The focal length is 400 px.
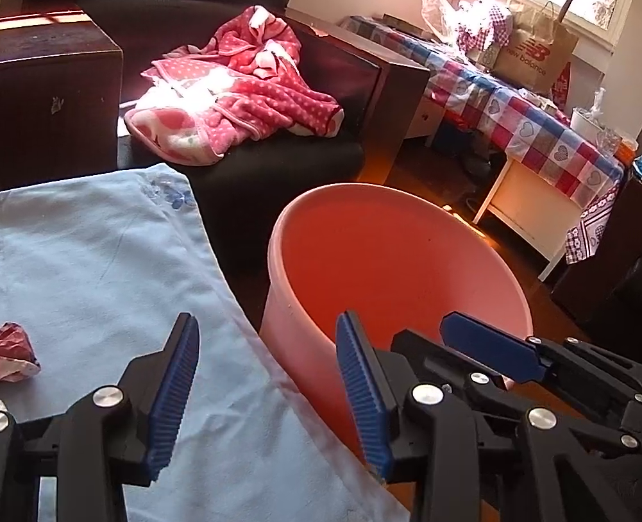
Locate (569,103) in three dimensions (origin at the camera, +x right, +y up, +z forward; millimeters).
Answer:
(1309, 754, 1627)

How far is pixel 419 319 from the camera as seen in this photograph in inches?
16.48

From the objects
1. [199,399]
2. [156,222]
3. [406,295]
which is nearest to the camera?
[199,399]

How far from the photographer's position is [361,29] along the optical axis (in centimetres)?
152.4

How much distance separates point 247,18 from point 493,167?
4.991 ft

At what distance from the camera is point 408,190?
1.543 m

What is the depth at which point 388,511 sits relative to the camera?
0.193 m

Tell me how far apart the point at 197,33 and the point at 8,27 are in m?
0.552

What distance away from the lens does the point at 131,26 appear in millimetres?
745

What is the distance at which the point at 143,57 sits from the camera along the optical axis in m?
0.796

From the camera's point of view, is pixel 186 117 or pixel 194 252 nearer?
pixel 194 252

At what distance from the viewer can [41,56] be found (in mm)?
340

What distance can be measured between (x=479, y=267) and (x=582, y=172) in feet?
3.623

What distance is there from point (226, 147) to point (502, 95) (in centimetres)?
109.1

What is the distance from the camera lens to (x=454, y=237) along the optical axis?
0.379 metres

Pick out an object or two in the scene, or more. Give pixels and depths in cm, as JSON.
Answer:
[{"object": "pink bucket", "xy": [402, 263], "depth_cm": 40.7}, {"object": "light blue cloth", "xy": [68, 263], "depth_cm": 24.4}]

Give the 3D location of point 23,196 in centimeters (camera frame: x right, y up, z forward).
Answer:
(-23.6, 4.7, 24.7)

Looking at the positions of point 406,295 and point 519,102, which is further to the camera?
point 519,102
